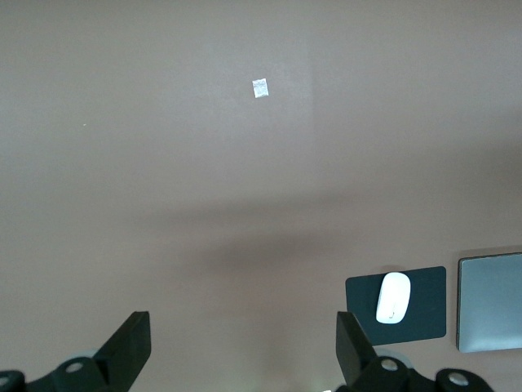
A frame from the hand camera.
What's the mouse's width? Tell me briefly.
The mouse is roughly 6.1 cm across.

What's the camera depth reading for the mouse? Use a full sentence.
Judging by eye, the mouse is 63.2 cm from the camera.

